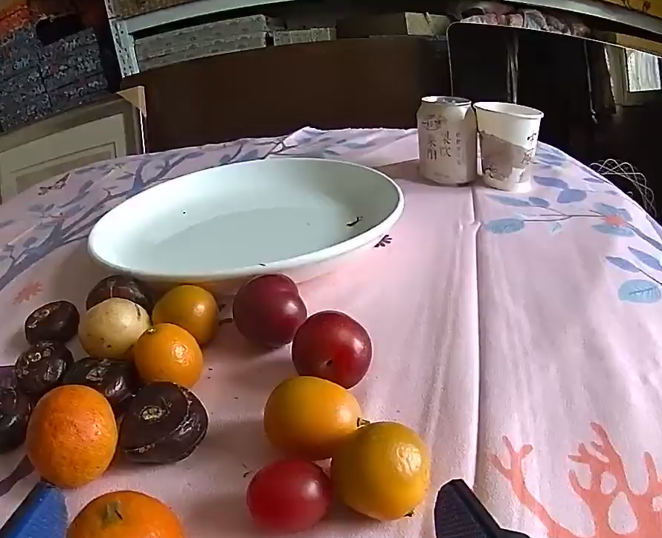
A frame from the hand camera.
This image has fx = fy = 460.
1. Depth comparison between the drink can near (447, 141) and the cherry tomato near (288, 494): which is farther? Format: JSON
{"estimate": "drink can"}
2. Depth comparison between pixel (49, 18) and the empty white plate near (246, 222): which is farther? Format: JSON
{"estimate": "pixel (49, 18)"}
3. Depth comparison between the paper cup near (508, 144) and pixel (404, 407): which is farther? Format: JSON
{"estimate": "paper cup near (508, 144)"}
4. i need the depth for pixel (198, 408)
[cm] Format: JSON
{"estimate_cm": 19.1}
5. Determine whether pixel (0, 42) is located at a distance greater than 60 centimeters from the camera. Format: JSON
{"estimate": true}
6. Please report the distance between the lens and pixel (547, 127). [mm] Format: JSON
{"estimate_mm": 1082}
